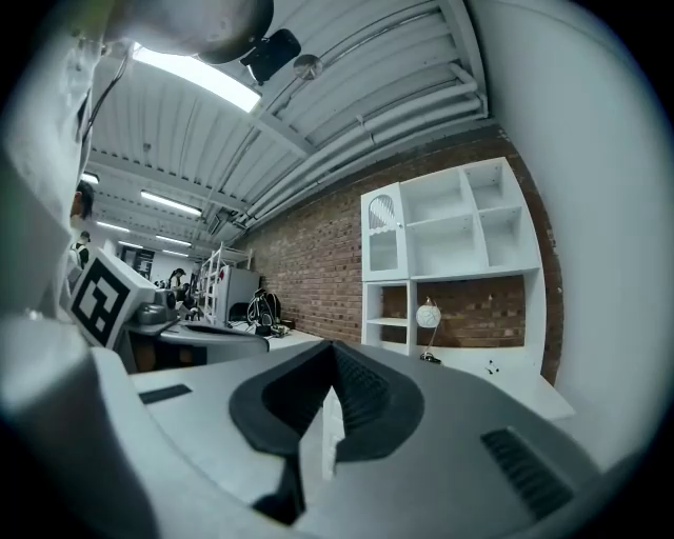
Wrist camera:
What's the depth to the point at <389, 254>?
94 centimetres
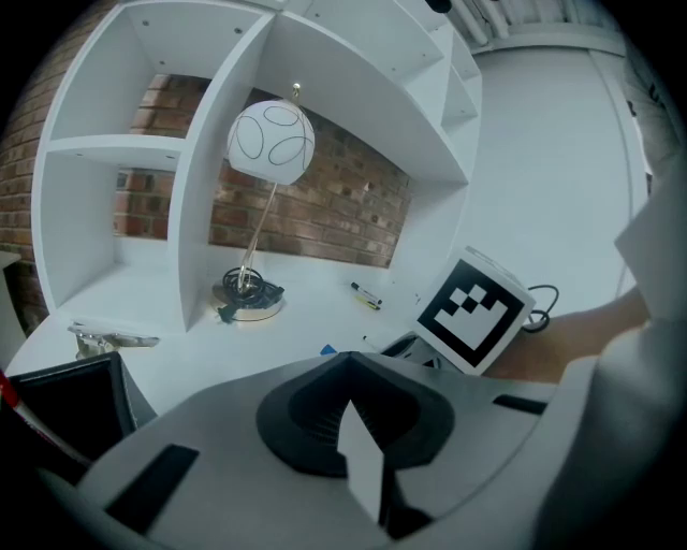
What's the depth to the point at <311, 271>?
52 centimetres
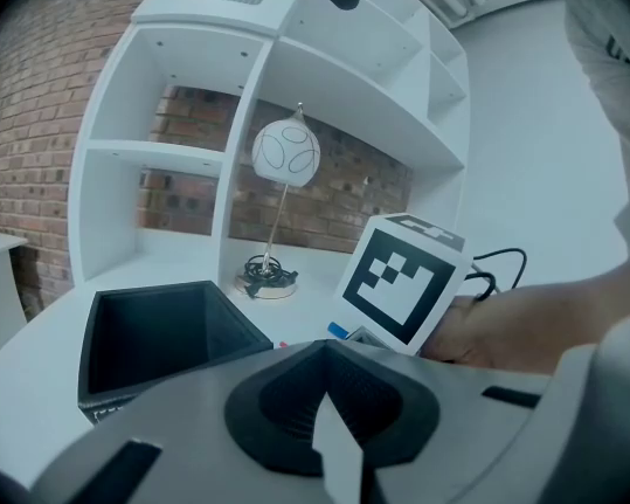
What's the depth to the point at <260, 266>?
41 centimetres
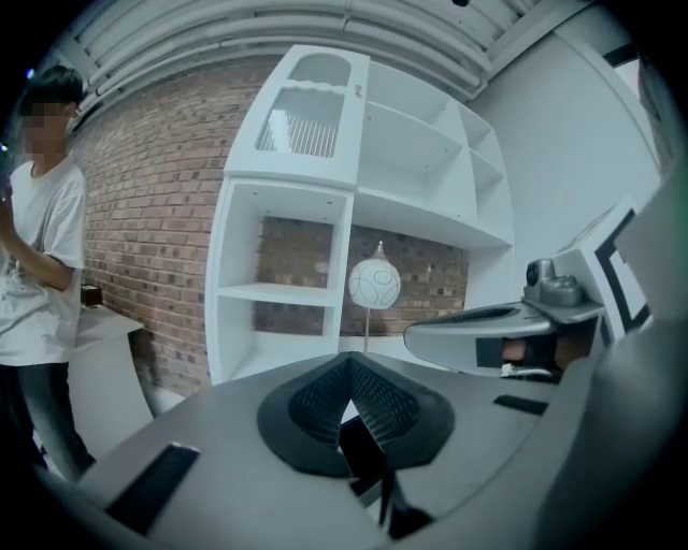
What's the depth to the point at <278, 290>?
39 centimetres
